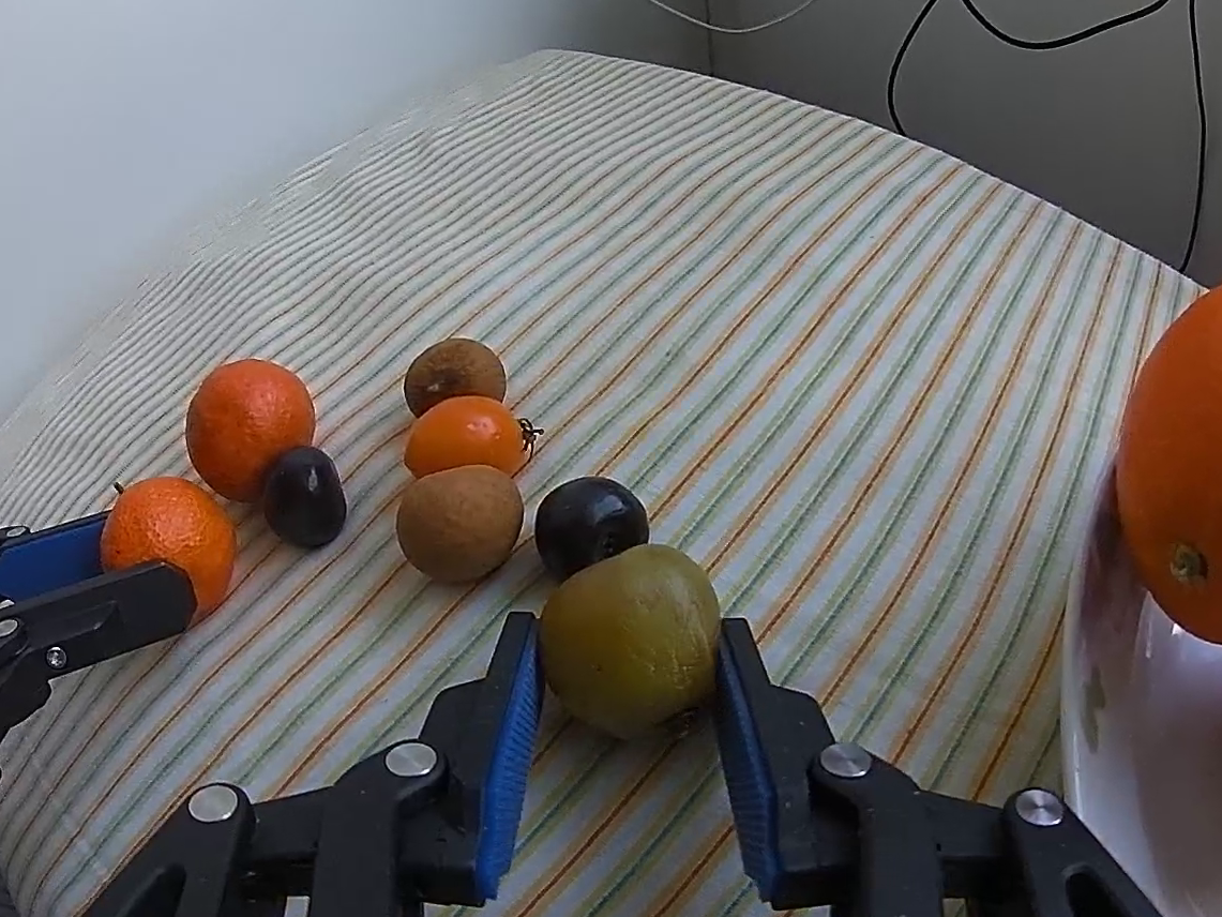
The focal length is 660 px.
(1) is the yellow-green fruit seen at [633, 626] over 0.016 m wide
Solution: yes
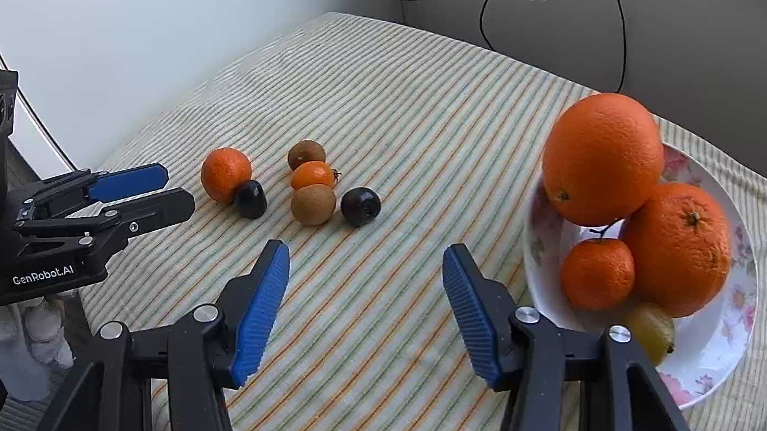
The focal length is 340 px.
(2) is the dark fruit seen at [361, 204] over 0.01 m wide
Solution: yes
